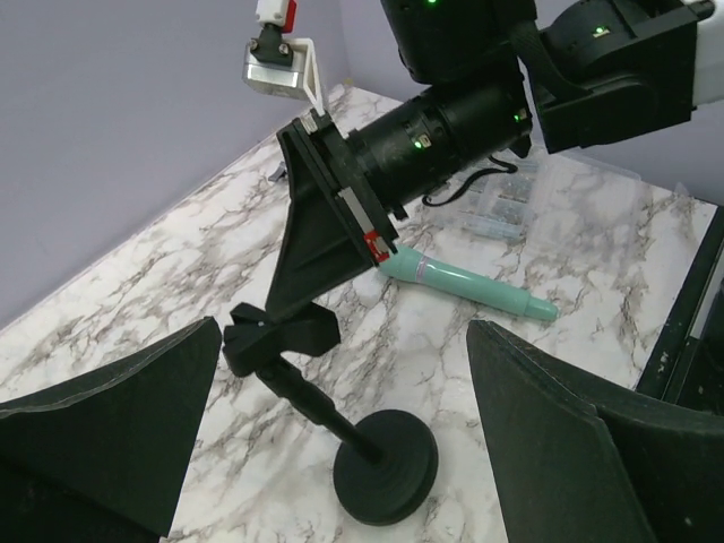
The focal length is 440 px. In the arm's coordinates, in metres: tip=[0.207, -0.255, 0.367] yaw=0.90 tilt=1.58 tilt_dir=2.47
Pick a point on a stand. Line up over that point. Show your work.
Stand: pixel (386, 463)
Spot straight below the gripper: (393, 538)
Error right in the image: about -0.003 m
Error up in the image: about 0.059 m
Image right, in the arm's axes = (cos(yaw), sin(yaw)) = (cos(0.90), sin(0.90)) = (0.622, 0.783)
Image up, in the arm's axes = (-sin(yaw), cos(yaw)) = (-0.783, 0.622)
Move = error right * image right + error up * image up = -0.003 * (0.622, 0.783) + 0.059 * (-0.783, 0.622) = (-0.048, 0.034) m
Target = tip + move = (0.207, -0.255) + (-0.048, 0.034) = (0.159, -0.221) m
Length of the move = sqrt((-0.048)^2 + 0.034^2) = 0.059 m
Already lined up (within 0.02 m)? 0.059 >= 0.02, so no
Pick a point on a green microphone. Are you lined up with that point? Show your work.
Green microphone: pixel (411, 266)
Spot straight below the gripper: (393, 538)
Error right in the image: about 0.037 m
Error up in the image: about 0.298 m
Image right, in the arm's axes = (cos(yaw), sin(yaw)) = (cos(0.90), sin(0.90)) = (0.622, 0.783)
Image up, in the arm's axes = (-sin(yaw), cos(yaw)) = (-0.783, 0.622)
Move = error right * image right + error up * image up = 0.037 * (0.622, 0.783) + 0.298 * (-0.783, 0.622) = (-0.210, 0.214) m
Target = tip + move = (0.207, -0.255) + (-0.210, 0.214) = (-0.003, -0.041) m
Length of the move = sqrt((-0.210)^2 + 0.214^2) = 0.300 m
Lined up (within 0.02 m)? 0.300 >= 0.02, so no
